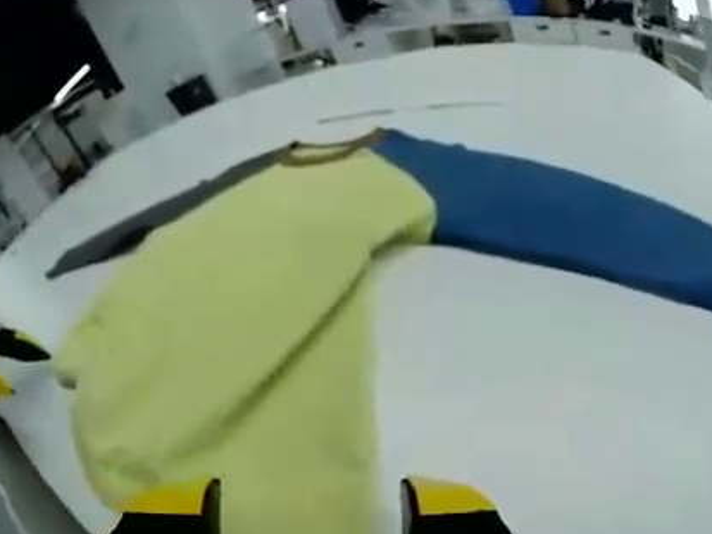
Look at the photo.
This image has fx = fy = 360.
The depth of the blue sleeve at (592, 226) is 211 mm.
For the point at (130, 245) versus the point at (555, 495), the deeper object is the point at (130, 245).
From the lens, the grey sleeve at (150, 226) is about 414 mm away.
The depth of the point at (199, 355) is 208 mm.
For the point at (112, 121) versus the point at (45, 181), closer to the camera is the point at (112, 121).
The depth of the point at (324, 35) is 2164 mm.
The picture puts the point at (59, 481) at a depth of 158 mm.
